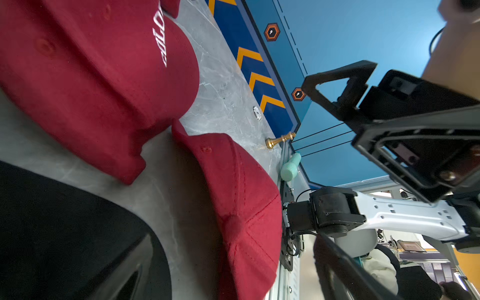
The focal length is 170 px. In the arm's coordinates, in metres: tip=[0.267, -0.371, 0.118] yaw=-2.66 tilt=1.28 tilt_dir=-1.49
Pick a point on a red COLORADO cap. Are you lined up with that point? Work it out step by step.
Red COLORADO cap: pixel (99, 65)
Going straight down, the gripper lands at: (140, 253)
Offset right in the picture ≈ -0.089 m
Offset up in the picture ≈ 0.071 m
Picture right, in the arm's axes = (cos(yaw), sin(yaw)) = (cos(-2.66), sin(-2.66)) = (-0.886, -0.463)
Picture up, in the arm's axes = (-sin(yaw), cos(yaw)) = (0.463, -0.886)
Move = offset right * picture right + offset up * picture up = -0.089 * (-0.886, -0.463) + 0.071 * (0.463, -0.886) = (0.112, -0.022) m
New position = tip + move = (0.267, -0.371) + (0.112, -0.022) = (0.379, -0.393) m
Distance to move = sqrt(0.112^2 + (-0.022)^2) = 0.114 m
Lined up (within 0.02 m)? 0.114 >= 0.02, so no
